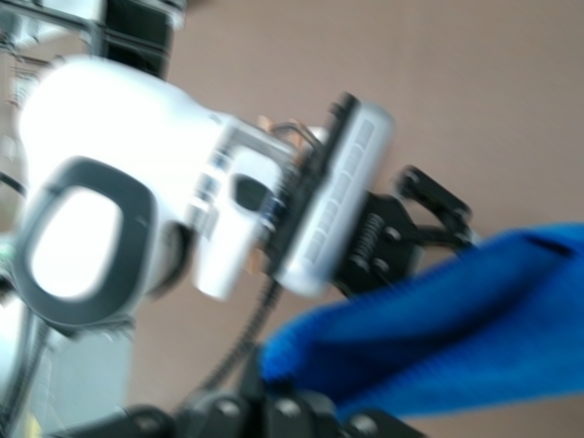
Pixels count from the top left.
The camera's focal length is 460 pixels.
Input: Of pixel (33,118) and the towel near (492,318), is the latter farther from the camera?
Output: no
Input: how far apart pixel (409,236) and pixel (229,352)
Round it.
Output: approx. 74 cm
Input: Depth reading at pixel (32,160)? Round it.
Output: approx. 30 cm
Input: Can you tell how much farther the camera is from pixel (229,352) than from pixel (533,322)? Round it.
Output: approx. 80 cm
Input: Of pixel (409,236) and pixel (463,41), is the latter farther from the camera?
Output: yes
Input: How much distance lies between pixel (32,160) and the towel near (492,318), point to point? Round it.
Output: approx. 28 cm
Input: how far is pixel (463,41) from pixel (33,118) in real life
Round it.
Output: approx. 55 cm
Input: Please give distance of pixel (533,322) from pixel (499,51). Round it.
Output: approx. 51 cm
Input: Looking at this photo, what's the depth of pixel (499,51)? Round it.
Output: approx. 59 cm
